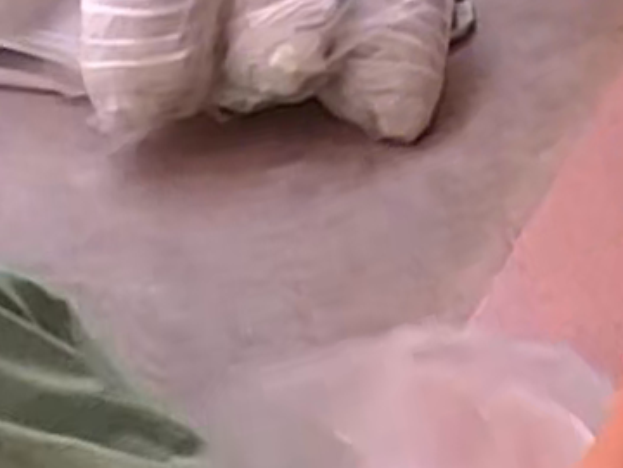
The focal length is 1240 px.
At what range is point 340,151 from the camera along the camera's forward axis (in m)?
1.409

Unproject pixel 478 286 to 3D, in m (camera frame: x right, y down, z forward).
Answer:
(0.167, 0.053, 1.235)

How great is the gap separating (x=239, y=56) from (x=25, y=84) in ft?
1.184

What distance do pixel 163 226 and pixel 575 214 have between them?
0.434 meters

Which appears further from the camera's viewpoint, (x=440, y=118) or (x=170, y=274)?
(x=440, y=118)

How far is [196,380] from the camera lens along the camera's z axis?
3.696 ft

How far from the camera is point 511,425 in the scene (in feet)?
1.463

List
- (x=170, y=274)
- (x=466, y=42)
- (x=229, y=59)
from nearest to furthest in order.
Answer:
(x=170, y=274), (x=229, y=59), (x=466, y=42)

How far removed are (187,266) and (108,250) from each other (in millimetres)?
92

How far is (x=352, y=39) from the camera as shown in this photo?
4.625 ft

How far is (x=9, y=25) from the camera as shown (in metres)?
1.568

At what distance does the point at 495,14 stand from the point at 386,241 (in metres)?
0.563

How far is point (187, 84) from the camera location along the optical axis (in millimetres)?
1359

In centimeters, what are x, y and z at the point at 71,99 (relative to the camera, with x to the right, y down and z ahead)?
(-29.7, -16.7, 156.7)

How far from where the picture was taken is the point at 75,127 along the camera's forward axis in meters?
1.474

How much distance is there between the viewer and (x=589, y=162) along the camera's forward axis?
136.2 cm

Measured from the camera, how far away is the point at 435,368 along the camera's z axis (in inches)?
18.15

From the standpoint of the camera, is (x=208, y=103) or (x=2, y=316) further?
(x=208, y=103)

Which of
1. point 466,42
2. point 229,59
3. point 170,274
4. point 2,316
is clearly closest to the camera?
point 2,316

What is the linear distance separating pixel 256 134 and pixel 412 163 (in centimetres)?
18.4

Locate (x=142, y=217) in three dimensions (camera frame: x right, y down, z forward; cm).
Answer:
(-18.0, -1.8, 135.6)

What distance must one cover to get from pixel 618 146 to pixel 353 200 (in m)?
0.319

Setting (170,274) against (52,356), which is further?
(170,274)
